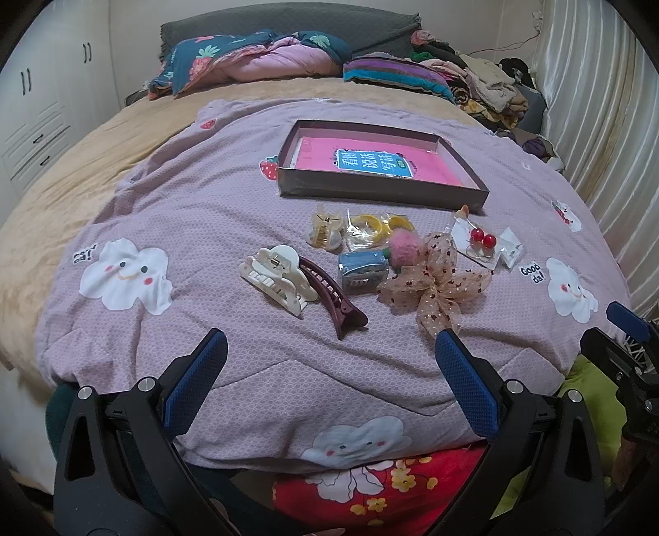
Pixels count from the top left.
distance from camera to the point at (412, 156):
17.3 inches
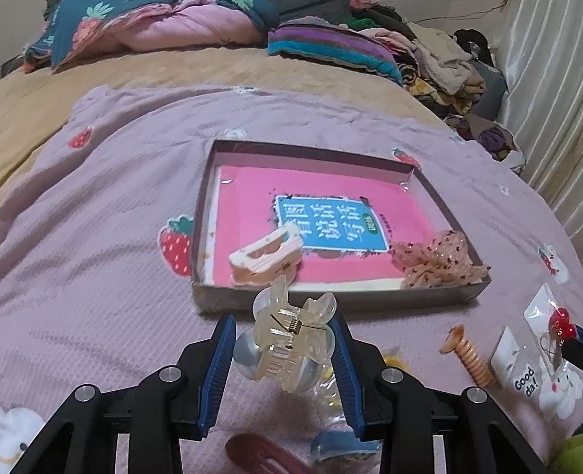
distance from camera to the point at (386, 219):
14.0 inches
